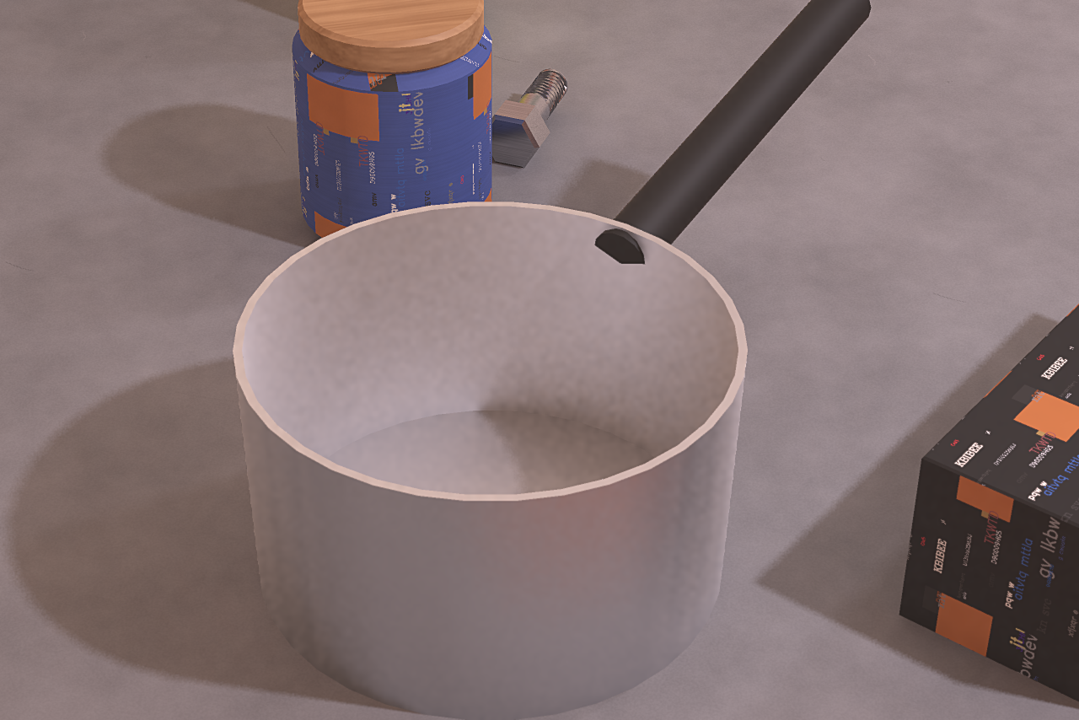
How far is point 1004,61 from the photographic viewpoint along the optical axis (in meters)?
1.10

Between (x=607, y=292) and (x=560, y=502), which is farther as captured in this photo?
(x=607, y=292)

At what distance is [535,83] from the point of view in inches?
40.69

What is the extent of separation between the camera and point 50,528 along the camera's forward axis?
2.633 ft

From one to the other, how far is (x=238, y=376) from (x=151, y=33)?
17.16 inches

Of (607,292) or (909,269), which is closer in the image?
(607,292)

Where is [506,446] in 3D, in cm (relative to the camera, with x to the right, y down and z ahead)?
(-1.3, 3.3, 83.7)

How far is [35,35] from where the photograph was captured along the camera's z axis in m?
1.10

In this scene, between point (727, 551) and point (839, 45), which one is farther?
point (839, 45)

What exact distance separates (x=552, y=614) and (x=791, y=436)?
18.3cm

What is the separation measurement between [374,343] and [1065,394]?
24.9 cm

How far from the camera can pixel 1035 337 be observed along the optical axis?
90.6cm

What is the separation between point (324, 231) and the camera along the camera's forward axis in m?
0.94

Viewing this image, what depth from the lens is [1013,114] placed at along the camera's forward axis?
3.457 ft

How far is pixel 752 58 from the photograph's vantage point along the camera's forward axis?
1095 mm

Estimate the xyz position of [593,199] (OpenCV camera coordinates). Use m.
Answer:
(0.024, -0.071, 0.988)

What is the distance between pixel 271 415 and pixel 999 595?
0.845 ft
